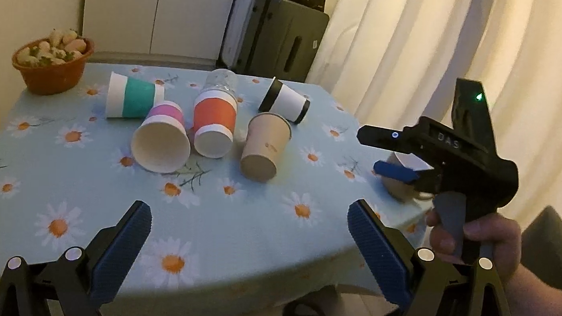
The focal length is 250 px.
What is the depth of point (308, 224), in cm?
30.2
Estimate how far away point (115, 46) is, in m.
1.412
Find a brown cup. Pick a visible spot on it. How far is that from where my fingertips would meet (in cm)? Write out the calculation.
Where the fingertips would meet: pixel (251, 199), depth ≈ 13.1 cm
Brown cup: pixel (268, 129), depth ≈ 35.0 cm
Ahead = object depth − fingertip depth = 35.0 − 13.1 = 21.9 cm
Right of the fingertips ≈ 2.4 cm
Down from the fingertips ≈ -4.2 cm
Distance = √(ahead² + right² + down²) = √(21.9² + 2.4² + (-4.2)²) = 22.4 cm
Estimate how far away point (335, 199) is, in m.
0.356
